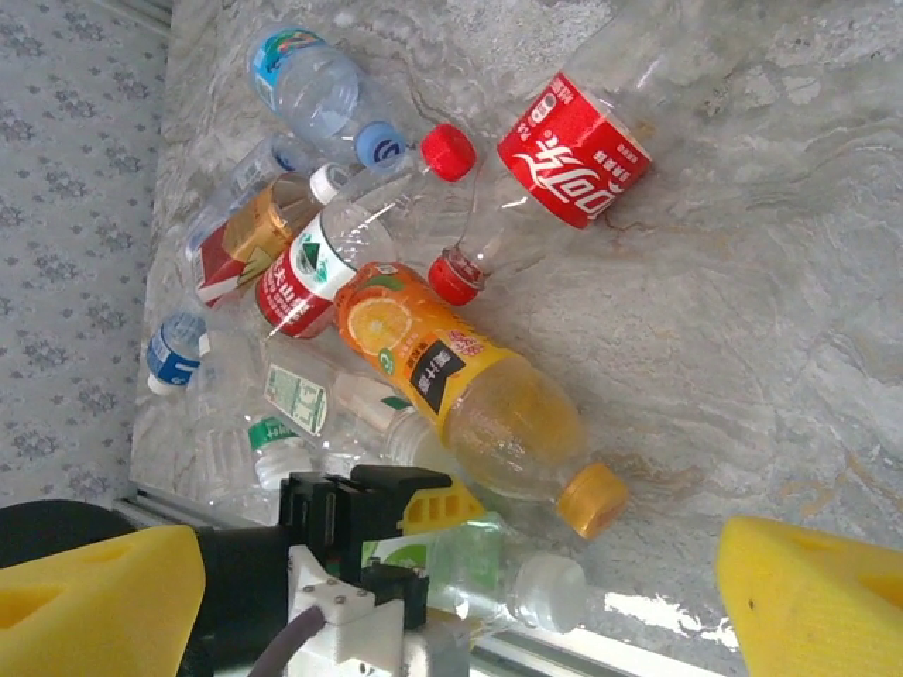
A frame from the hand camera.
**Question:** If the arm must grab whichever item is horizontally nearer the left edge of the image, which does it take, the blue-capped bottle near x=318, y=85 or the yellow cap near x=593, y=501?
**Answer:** the blue-capped bottle

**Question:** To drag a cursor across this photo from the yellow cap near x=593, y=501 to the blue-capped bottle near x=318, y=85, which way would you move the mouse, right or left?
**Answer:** left

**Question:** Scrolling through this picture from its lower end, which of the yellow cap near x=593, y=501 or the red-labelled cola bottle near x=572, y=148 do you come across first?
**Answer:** the yellow cap

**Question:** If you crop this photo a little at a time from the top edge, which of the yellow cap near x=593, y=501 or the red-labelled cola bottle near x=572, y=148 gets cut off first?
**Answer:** the red-labelled cola bottle

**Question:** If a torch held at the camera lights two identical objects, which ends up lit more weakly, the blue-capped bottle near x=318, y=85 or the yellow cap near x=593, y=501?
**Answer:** the blue-capped bottle

